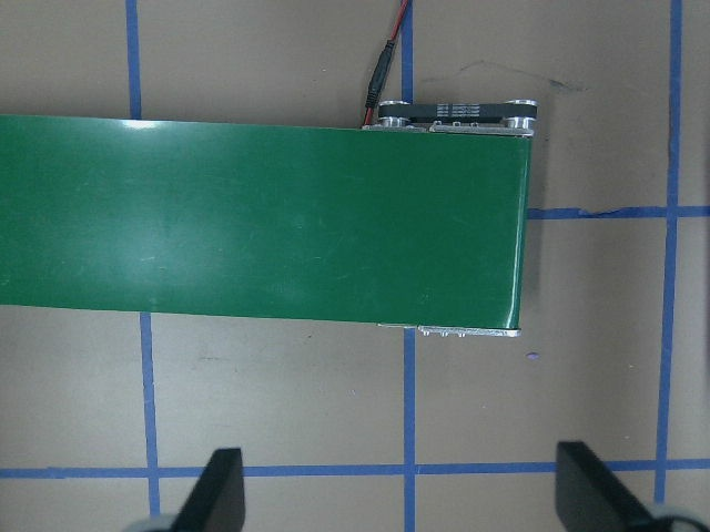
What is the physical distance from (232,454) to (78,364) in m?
0.411

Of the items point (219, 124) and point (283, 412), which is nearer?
point (219, 124)

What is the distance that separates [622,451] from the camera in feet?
1.597

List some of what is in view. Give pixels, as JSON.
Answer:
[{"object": "red-black wire", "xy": [383, 67]}]

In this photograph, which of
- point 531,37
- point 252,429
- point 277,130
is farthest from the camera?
point 252,429

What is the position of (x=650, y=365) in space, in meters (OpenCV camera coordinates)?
(0.270, 0.096, 0.479)

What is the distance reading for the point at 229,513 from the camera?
0.424 feet

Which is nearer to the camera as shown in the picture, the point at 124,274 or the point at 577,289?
the point at 124,274

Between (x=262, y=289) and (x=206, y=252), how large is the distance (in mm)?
53

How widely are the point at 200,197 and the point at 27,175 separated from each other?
13.7 cm

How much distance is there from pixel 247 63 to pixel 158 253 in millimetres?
185

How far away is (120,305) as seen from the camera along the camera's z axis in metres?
0.411

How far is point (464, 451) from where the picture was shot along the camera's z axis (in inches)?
19.15

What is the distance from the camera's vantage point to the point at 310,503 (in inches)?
19.37

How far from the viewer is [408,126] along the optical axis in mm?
407

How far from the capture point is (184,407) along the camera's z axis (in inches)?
18.95

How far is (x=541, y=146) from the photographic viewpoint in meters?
0.459

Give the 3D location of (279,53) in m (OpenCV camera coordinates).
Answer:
(-0.073, -0.184, 0.451)
